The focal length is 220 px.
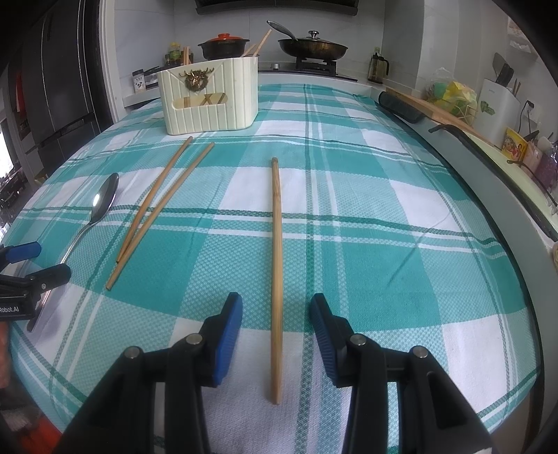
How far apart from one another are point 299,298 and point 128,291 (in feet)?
0.388

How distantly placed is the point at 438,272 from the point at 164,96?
42.7cm

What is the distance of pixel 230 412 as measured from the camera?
80mm

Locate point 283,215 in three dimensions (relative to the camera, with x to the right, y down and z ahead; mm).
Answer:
(6, -21, 176)

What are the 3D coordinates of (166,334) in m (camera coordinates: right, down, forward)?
(-0.064, 0.055, 0.107)

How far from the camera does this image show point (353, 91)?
0.587m

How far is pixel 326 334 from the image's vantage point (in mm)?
82

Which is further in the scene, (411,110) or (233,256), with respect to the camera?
(411,110)

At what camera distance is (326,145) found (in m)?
0.276

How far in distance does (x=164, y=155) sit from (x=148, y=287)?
0.215 metres

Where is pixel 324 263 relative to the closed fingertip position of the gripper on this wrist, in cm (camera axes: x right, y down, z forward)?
(3.3, -2.1, 1.5)

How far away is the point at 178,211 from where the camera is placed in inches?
7.05

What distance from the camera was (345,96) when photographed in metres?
0.568

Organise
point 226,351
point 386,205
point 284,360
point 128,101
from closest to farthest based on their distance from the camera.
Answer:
1. point 226,351
2. point 284,360
3. point 386,205
4. point 128,101

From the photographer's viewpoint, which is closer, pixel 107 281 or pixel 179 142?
pixel 107 281

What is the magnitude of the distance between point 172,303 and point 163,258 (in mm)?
40

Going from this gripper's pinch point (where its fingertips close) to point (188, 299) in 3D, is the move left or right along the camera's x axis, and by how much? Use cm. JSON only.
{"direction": "left", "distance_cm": 5.6}

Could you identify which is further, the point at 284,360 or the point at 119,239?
the point at 119,239

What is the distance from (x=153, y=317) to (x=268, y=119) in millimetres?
362

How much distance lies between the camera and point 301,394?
88mm

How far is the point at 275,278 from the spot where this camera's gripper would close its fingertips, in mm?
15

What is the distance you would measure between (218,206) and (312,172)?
10.8cm

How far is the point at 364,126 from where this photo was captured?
13.75 inches

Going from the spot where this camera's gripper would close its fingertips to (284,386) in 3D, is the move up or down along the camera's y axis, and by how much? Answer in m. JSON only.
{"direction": "down", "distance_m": 0.037}

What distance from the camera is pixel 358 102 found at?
1.730 feet

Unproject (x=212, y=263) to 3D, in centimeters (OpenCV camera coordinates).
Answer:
(-4.3, 1.5, 14.2)

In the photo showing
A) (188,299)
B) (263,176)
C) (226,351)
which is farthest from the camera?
(263,176)
